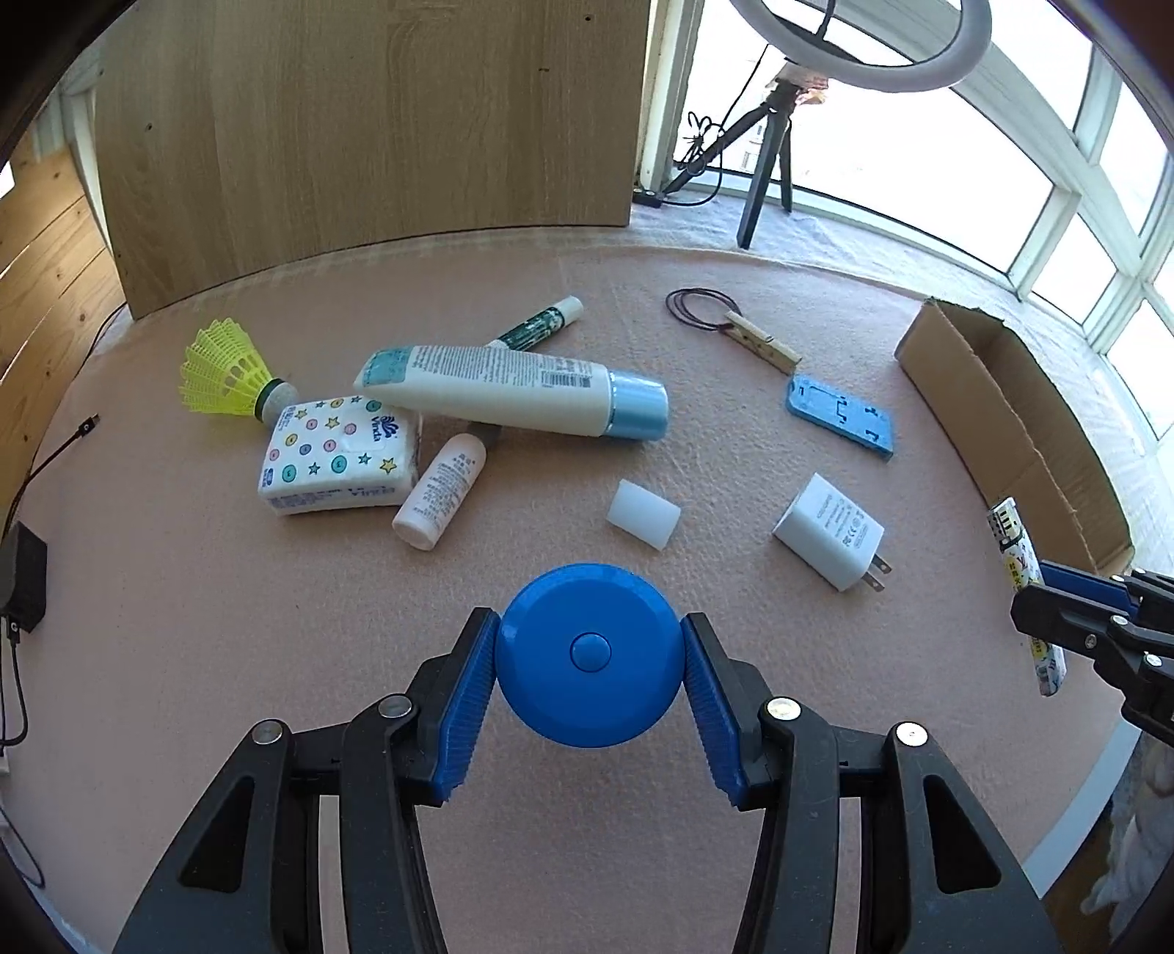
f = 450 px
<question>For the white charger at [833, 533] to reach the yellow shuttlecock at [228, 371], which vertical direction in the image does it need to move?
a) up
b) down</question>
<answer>a</answer>
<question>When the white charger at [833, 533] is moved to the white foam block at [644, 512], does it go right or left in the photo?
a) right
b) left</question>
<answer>b</answer>
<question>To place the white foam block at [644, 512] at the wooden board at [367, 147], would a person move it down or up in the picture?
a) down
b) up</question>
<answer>b</answer>
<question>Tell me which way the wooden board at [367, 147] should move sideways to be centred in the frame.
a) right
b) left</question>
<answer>a</answer>
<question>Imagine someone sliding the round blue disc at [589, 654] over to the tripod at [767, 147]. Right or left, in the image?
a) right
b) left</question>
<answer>a</answer>
